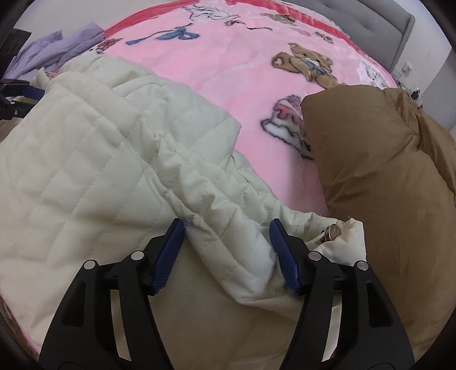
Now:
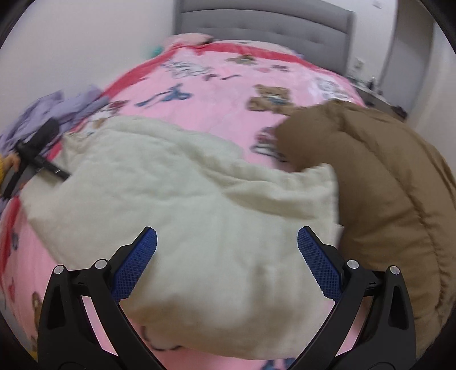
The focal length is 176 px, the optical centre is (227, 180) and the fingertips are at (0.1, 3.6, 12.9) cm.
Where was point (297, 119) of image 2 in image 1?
[341, 96]
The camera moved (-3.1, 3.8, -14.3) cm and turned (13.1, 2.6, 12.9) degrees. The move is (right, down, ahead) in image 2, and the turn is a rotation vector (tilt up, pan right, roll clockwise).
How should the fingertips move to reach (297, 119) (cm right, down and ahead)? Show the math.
In image 1: (341, 96)
Lens distortion: too large to triangulate
Depth ≈ 30.0 cm
Right of the camera ≈ 13.3 cm
Down from the camera ≈ -11.6 cm
From the fingertips = (right, down, depth) - fingertips = (13.3, -11.6, 30.0) - (0.1, 3.6, 12.9) = (13.2, -15.2, 17.1) cm
Between the fingers? no
